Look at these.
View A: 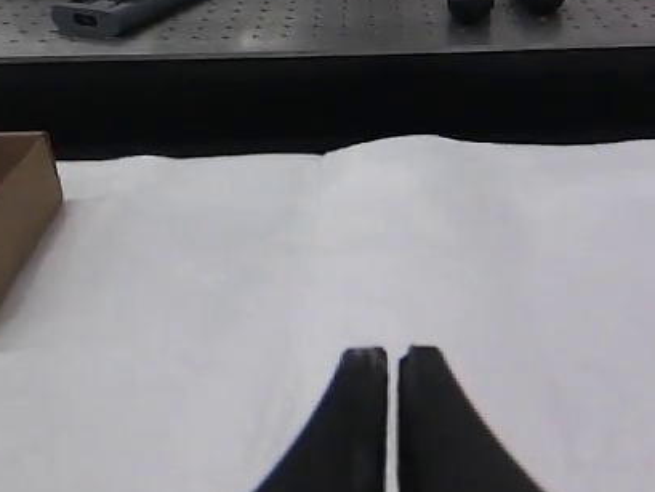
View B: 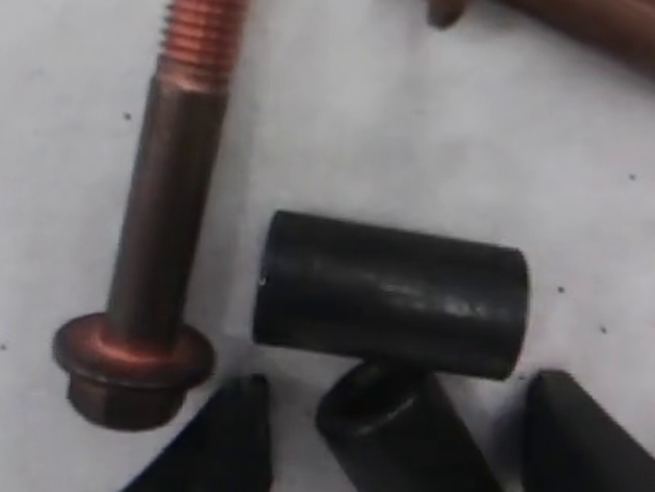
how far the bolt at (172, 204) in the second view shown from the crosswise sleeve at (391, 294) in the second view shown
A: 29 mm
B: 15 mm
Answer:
A
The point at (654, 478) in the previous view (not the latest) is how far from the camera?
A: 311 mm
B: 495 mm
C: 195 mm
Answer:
A
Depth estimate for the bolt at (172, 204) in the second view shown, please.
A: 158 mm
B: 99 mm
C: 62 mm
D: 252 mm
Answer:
B
